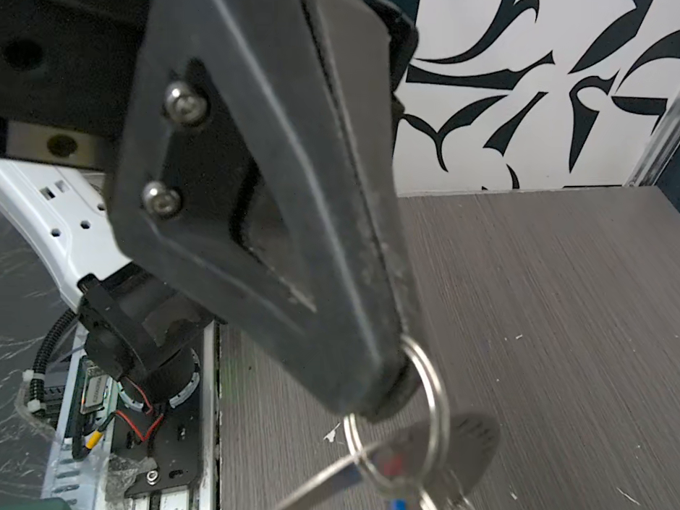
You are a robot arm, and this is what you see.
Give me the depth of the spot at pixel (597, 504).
Its depth is about 0.423 m.

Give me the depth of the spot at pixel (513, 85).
Its depth is about 0.689 m.

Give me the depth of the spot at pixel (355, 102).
Its depth is about 0.093 m.

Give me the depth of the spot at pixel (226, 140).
Its depth is about 0.105 m.

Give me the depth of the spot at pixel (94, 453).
Its depth is about 0.433 m.

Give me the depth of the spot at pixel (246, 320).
Its depth is about 0.095 m.

